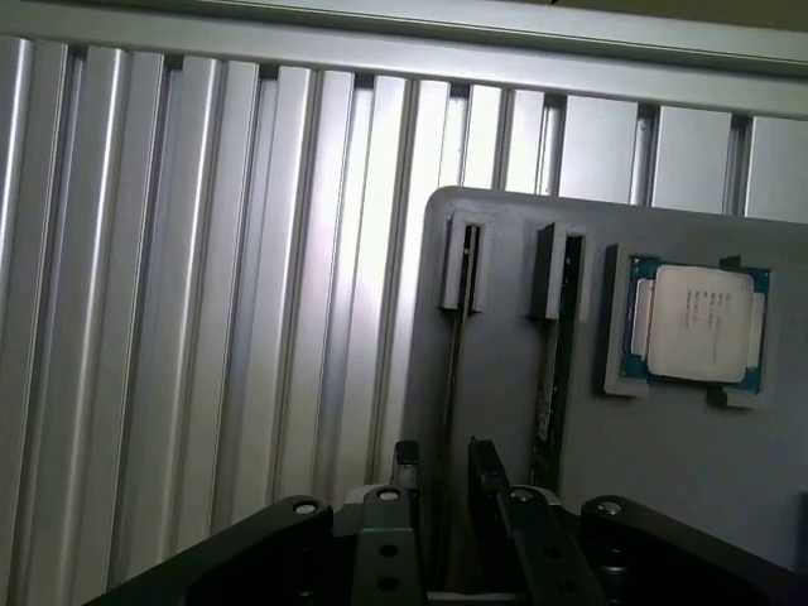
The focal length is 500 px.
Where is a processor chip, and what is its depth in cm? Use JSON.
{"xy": [698, 322], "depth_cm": 18.4}
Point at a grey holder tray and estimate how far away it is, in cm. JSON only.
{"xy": [619, 467], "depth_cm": 19.6}
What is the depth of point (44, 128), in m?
0.207
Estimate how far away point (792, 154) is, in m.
0.207
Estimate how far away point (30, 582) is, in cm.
20.4
